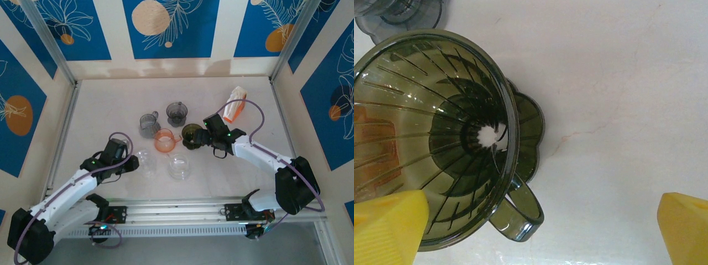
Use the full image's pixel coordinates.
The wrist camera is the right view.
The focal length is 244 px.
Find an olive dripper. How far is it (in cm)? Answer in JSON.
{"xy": [430, 136], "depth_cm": 16.4}
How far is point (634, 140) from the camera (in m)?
0.170
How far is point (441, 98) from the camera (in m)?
0.158
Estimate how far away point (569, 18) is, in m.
0.188
